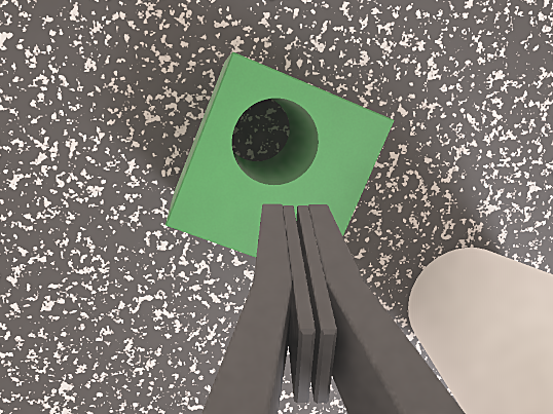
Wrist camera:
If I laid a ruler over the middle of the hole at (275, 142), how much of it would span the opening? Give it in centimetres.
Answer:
2.9
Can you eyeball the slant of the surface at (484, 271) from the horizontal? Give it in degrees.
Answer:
84
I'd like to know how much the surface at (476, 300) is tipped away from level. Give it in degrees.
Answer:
84
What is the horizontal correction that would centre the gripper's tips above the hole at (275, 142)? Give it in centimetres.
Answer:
1.4
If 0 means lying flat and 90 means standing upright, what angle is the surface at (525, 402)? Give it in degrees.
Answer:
84
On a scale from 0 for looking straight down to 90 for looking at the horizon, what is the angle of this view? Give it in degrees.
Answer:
17
